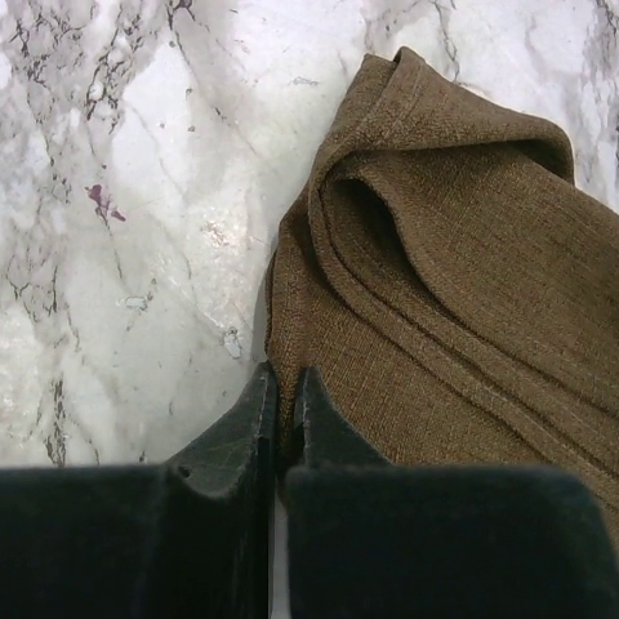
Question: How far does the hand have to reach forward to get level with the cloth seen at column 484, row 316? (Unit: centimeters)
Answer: 2.5

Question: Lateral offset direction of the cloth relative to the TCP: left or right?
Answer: right

